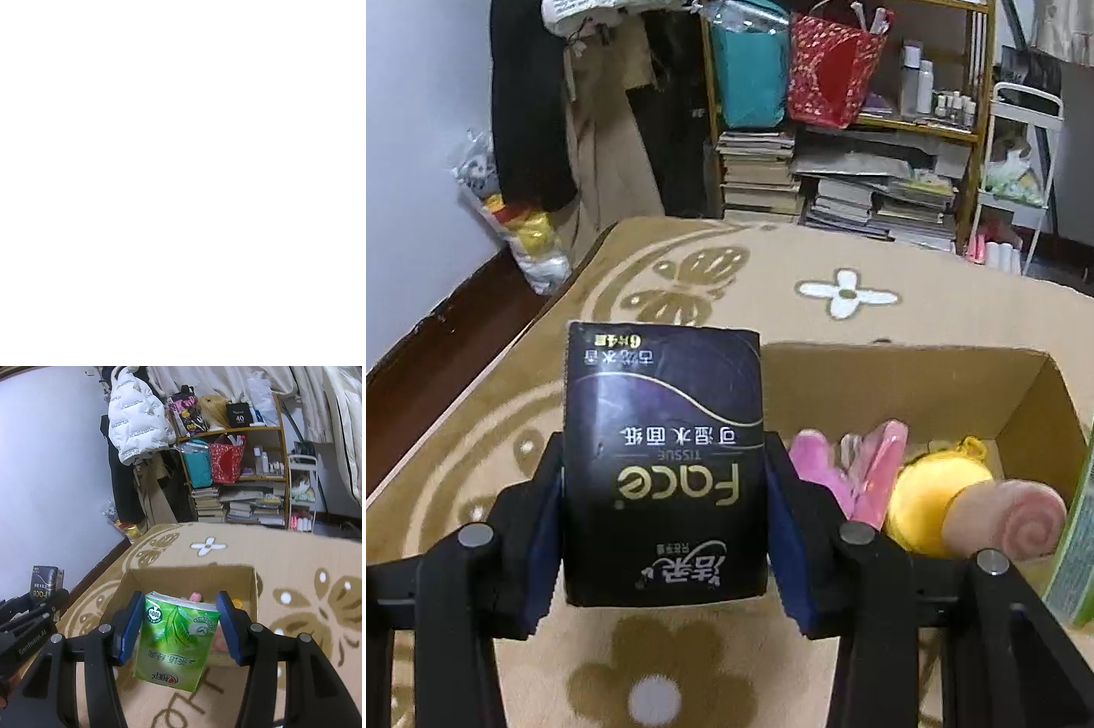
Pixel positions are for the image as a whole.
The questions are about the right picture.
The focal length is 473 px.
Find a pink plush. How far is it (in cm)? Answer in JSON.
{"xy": [856, 468], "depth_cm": 30.8}
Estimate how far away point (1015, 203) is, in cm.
88.6
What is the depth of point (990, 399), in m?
0.289
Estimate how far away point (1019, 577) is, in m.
0.057
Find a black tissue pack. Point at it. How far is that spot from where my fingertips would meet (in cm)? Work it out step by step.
Where the fingertips would meet: pixel (664, 446), depth ≈ 13.1 cm
Black tissue pack: pixel (664, 460), depth ≈ 9.8 cm
Forward = object depth − fingertip depth = 9.8 − 13.1 = -3.3 cm
Right of the fingertips ≈ 0.0 cm
Down from the fingertips ≈ -0.6 cm
Straight-line distance = √(forward² + right² + down²) = √((-3.3)² + 0.0² + (-0.6)²) = 3.4 cm
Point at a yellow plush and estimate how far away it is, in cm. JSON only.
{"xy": [932, 498], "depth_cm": 26.0}
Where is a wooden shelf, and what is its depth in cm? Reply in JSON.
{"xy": [918, 128], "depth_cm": 94.1}
